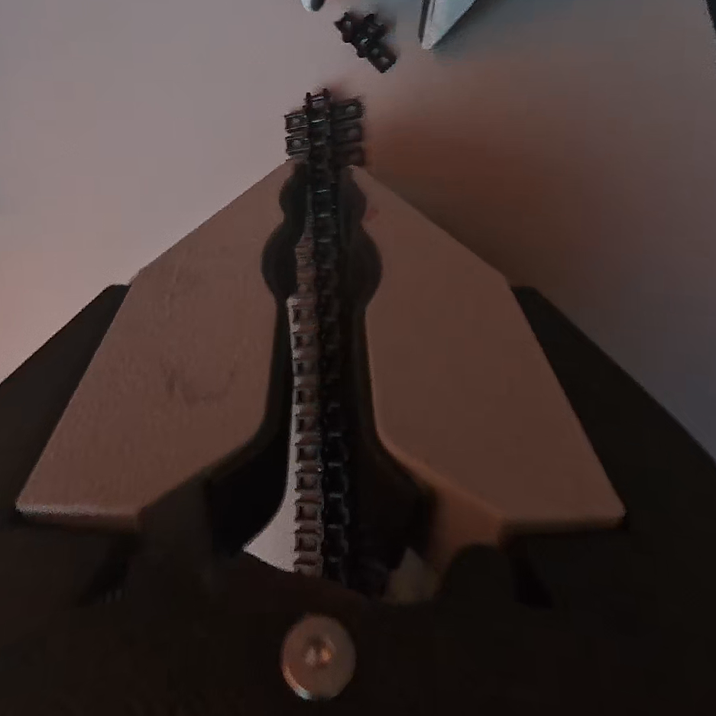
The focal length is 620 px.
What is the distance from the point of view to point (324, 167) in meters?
0.153

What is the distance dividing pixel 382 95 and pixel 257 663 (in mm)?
133

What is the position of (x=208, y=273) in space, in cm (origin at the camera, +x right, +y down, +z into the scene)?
(-2.4, -1.4, 9.6)

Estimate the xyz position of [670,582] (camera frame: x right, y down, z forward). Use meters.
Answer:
(0.029, 0.020, 0.066)

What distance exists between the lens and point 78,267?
0.571ft

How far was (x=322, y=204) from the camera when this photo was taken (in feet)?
0.514

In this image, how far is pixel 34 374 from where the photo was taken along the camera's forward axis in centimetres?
8.0

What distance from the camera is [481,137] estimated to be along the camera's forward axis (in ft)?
0.469

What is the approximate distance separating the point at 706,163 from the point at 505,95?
46 millimetres

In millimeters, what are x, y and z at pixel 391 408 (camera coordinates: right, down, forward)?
(4, 5, 79)

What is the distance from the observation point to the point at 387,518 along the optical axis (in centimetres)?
8.0

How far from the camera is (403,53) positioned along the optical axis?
0.149 m

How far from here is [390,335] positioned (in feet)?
0.289

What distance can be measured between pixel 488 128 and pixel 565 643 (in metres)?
0.116

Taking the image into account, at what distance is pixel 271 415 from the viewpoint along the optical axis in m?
0.078
